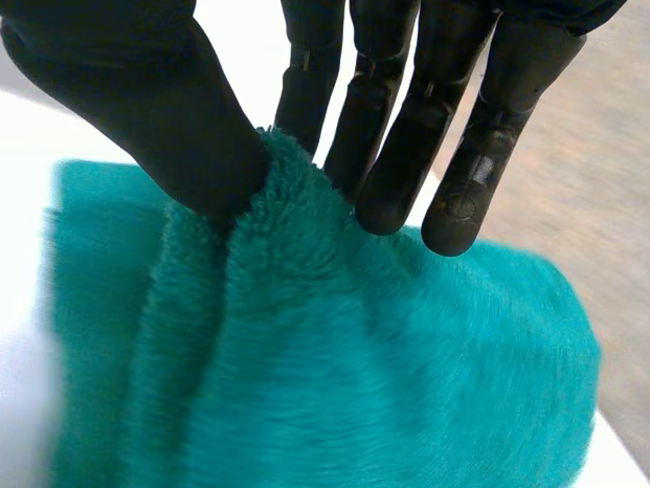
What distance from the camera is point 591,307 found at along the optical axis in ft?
1.83

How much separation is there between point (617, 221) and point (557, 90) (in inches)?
9.25

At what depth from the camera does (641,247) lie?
0.53 meters

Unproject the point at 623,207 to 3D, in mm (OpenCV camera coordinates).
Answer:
(403, -49, 554)

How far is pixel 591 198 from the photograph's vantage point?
584mm

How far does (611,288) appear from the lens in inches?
21.48

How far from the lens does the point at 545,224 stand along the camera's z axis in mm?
623

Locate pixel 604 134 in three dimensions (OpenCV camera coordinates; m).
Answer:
(0.401, -0.157, 0.589)

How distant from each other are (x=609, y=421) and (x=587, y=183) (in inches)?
12.61

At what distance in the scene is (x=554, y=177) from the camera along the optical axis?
2.061 ft

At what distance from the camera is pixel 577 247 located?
0.59 m

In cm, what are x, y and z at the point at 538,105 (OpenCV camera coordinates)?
(34.7, -22.6, 66.9)

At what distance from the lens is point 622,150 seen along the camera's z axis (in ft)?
1.87

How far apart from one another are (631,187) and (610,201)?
0.094 feet

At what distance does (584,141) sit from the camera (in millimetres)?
607
